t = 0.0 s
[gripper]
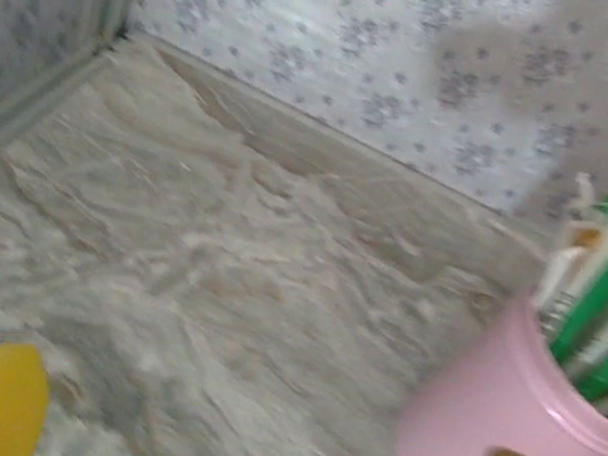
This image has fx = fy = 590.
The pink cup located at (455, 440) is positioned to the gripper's right.
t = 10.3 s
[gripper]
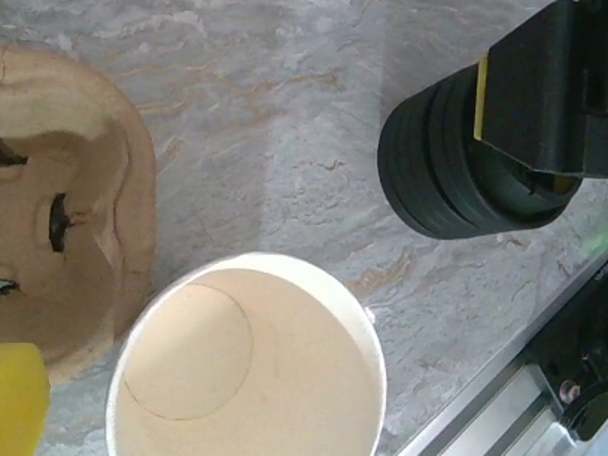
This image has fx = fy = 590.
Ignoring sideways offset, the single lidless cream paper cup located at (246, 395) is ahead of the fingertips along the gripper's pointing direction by 13 cm.
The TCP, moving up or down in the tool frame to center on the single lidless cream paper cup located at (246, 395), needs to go 14 cm down.
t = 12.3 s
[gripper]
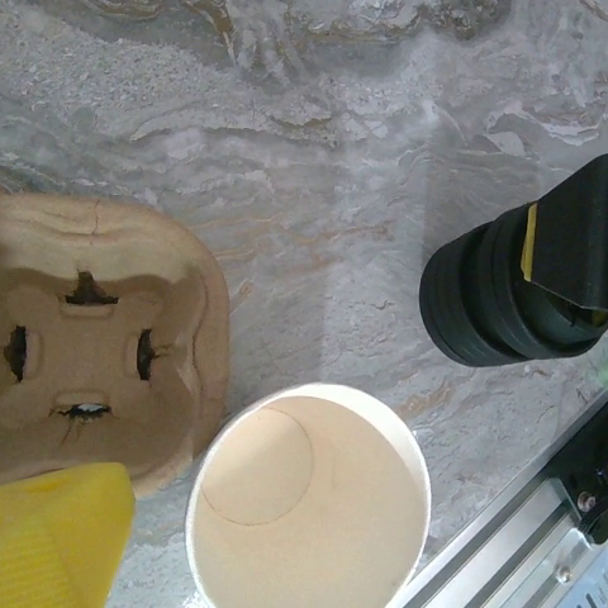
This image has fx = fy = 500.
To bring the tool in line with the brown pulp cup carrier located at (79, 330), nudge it left.
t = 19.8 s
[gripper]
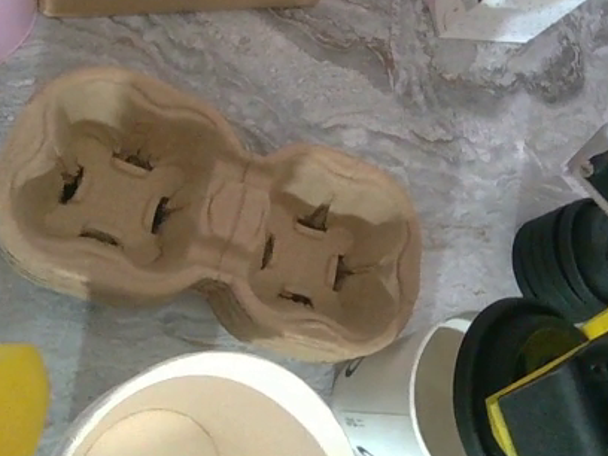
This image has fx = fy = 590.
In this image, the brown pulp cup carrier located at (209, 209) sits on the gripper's left.
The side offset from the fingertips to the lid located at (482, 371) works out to 6 cm to the right.
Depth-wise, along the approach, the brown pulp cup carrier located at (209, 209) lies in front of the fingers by 18 cm.
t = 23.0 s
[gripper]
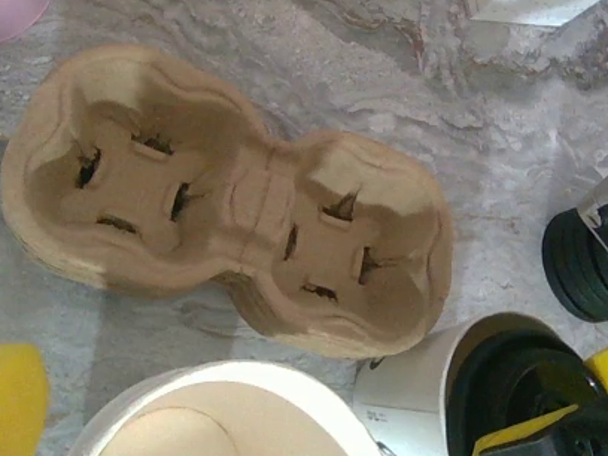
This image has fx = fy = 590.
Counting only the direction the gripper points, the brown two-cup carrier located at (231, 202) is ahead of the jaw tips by 17 cm.
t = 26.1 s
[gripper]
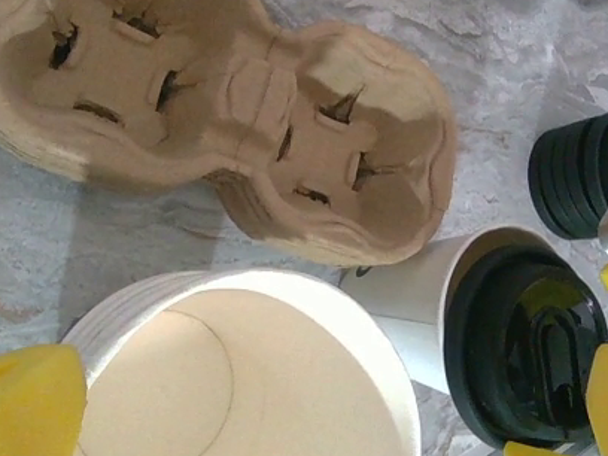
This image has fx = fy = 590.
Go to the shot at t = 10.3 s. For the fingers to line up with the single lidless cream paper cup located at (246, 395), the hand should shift 4 cm to the left.
